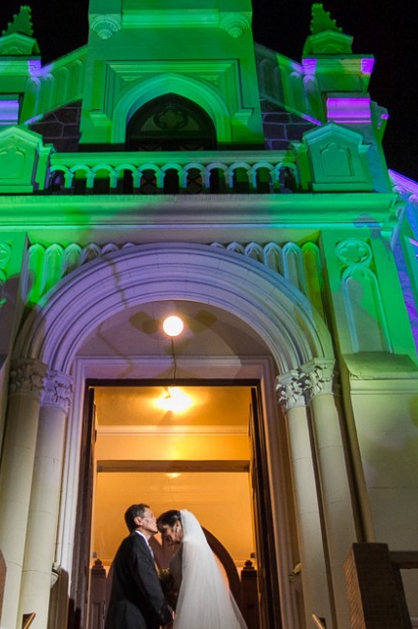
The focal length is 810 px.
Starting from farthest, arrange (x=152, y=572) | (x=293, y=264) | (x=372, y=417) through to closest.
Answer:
(x=293, y=264) → (x=372, y=417) → (x=152, y=572)

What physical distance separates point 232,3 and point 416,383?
851 centimetres

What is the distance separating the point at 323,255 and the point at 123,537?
8.52 meters

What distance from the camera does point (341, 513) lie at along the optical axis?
892cm

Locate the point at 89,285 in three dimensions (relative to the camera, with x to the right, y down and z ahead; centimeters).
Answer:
(-158, -38, 1072)

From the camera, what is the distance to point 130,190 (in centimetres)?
1189

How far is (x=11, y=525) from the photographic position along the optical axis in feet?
28.9

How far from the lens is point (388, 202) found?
11.5 metres

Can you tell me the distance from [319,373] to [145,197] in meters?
3.52

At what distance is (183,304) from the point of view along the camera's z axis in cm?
1156

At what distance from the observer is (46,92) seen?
13.7m

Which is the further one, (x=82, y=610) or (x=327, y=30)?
(x=327, y=30)

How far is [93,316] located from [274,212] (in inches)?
115

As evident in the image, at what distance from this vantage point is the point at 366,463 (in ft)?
29.8

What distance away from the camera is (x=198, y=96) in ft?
45.3

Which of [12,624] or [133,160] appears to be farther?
[133,160]

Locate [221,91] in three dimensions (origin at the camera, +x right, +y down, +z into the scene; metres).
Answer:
(0.20, -3.71, 13.74)

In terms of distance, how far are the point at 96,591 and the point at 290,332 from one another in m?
5.61

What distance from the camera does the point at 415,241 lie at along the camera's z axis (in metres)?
12.5

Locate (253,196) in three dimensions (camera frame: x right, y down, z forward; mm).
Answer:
(619, -1647, 11430)

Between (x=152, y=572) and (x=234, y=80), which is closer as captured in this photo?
(x=152, y=572)

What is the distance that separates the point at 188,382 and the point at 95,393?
1714 mm

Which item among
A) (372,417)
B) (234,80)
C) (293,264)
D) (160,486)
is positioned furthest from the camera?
(160,486)
